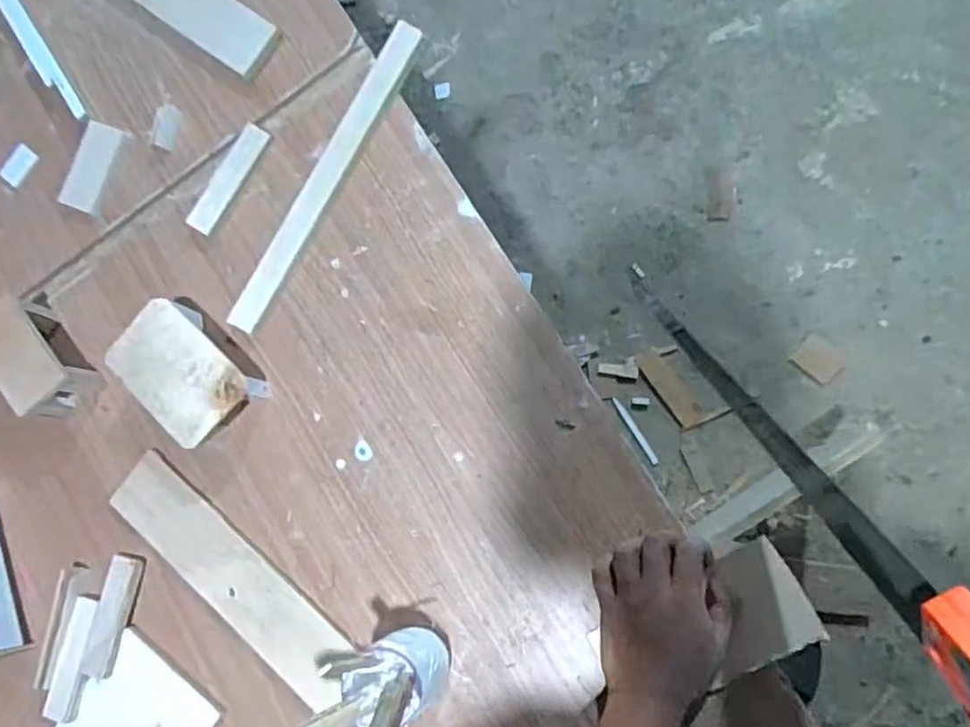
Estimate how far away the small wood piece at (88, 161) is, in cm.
70.1
